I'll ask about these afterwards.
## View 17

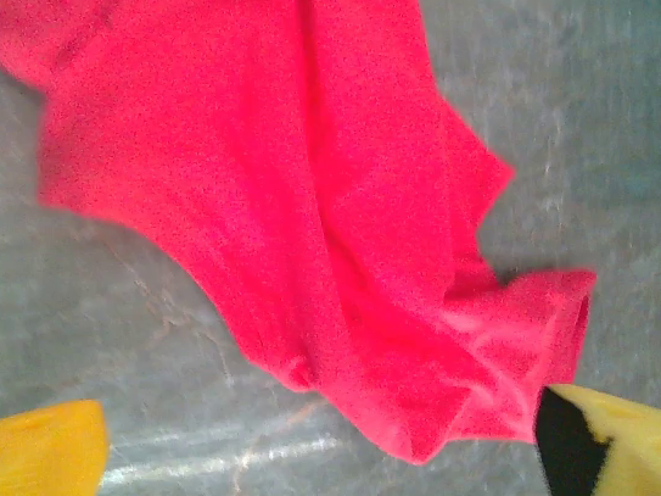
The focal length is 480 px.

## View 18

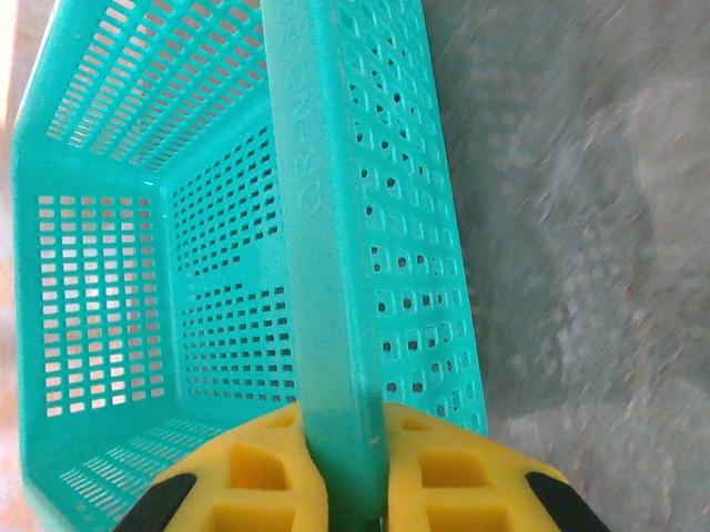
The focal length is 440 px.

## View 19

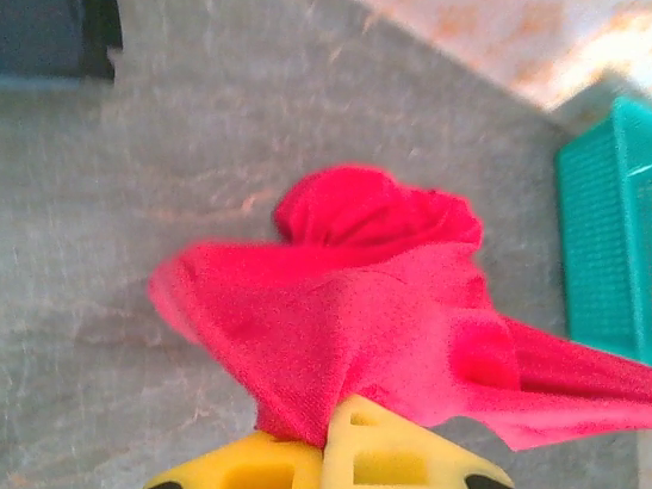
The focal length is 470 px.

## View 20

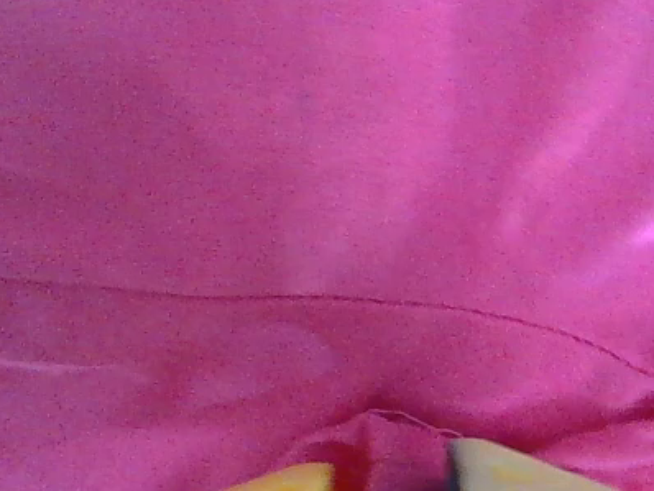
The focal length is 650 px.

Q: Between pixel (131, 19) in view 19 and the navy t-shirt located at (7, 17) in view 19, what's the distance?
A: 0.175 m.
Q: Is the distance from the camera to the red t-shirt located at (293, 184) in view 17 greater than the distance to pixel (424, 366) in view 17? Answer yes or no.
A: No.
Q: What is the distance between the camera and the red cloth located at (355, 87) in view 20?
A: 0.087 m.
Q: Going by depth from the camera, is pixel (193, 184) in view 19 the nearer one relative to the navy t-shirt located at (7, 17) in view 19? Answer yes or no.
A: No.
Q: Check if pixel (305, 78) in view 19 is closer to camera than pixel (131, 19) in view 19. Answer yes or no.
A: No.
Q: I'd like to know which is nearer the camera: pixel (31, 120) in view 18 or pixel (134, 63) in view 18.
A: Pixel (134, 63) in view 18.
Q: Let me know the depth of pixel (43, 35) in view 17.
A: 0.201 m.
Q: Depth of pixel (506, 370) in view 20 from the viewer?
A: 0.108 m.
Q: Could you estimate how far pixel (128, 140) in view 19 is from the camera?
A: 0.377 m.
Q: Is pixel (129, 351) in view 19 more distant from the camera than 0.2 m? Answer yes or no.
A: Yes.
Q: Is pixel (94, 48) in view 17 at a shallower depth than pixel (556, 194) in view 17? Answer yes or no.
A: Yes.
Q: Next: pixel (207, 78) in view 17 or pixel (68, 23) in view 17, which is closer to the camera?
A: Pixel (68, 23) in view 17.
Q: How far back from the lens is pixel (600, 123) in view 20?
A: 0.091 m.
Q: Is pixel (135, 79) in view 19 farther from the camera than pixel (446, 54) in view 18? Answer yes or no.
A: Yes.
